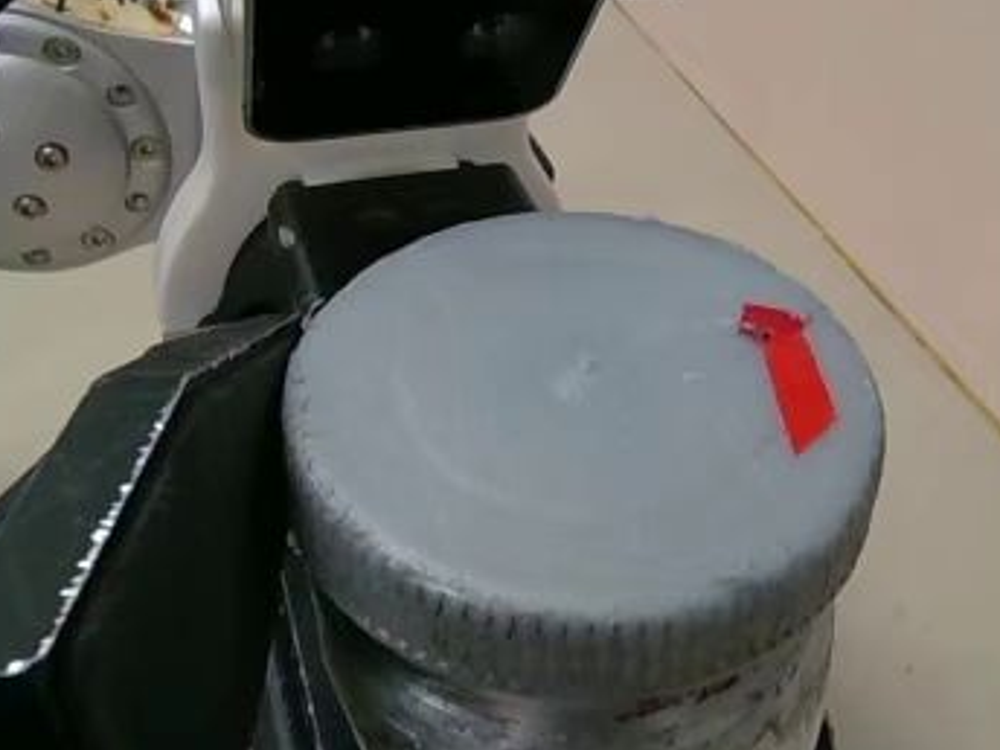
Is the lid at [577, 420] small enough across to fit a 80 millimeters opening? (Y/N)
Y.

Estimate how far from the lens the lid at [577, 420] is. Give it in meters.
Roughly 0.085 meters.

